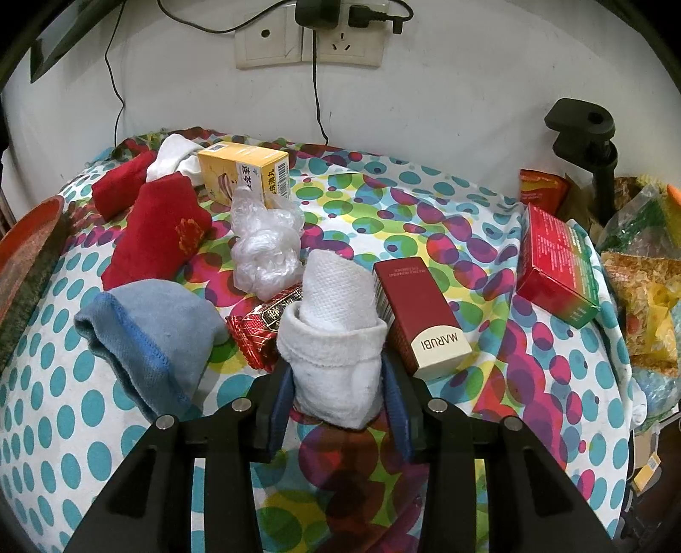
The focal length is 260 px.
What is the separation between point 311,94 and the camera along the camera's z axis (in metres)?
0.23

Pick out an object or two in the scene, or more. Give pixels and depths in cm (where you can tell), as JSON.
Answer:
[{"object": "black clamp stand", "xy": [587, 141]}, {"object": "red box", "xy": [555, 264], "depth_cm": 14.5}, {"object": "flat red sock", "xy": [156, 233], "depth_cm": 13.2}, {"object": "dotted tablecloth", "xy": [84, 424]}, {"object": "rolled white sock", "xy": [333, 332], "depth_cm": 9.1}, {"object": "red snack wrapper", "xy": [264, 327], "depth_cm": 11.8}]

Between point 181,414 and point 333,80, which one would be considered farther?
point 333,80

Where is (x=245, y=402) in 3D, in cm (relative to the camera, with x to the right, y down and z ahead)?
(-3.2, 3.8, 7.7)

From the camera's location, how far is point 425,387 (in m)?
0.09

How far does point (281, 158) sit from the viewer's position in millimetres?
169

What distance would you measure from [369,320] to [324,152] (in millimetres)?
244

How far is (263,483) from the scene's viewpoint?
0.09 metres

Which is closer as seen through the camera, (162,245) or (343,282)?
(343,282)

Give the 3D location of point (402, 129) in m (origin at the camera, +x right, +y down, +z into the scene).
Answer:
(0.069, -0.177, 0.247)

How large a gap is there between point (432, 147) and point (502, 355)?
234 mm

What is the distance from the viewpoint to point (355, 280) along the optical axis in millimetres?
96

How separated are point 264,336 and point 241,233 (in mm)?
63

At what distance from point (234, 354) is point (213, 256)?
0.265 feet

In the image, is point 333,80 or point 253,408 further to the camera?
point 333,80

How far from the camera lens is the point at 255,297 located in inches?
5.95

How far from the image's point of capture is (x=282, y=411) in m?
0.08

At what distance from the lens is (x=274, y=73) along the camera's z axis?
217mm
